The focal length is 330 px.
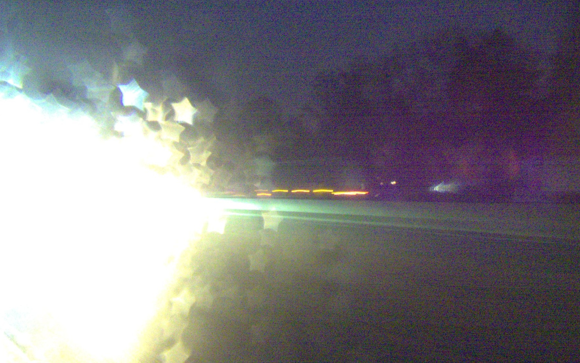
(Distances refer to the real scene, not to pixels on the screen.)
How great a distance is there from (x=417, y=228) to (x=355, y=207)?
270 cm

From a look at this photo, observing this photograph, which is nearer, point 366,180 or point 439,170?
point 366,180

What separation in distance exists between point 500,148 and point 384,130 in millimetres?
14547

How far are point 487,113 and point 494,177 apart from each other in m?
18.3

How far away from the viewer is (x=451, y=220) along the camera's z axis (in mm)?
11150

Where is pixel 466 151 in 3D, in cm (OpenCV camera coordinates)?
(2007, -332, 3748)

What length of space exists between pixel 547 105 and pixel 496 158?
8.49 metres

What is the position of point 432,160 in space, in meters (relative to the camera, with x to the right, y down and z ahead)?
(17.51, -2.46, 40.39)

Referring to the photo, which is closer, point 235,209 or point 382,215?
point 382,215

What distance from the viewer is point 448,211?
11.2 m

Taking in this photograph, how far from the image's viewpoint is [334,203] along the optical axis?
47.1 ft

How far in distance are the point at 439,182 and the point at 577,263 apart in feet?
112

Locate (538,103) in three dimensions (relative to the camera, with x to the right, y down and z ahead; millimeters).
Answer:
(33987, -10326, 45464)

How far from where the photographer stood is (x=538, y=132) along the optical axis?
35799mm

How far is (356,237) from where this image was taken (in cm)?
964

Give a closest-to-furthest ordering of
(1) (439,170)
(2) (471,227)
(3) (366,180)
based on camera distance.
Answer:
(2) (471,227) → (3) (366,180) → (1) (439,170)

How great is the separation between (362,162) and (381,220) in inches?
600

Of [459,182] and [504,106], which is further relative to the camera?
[504,106]

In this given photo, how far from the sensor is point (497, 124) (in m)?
40.0

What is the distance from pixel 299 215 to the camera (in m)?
15.5

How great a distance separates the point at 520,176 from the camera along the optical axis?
109 feet

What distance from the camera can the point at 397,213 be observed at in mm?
12452

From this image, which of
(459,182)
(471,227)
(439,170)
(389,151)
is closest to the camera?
(471,227)
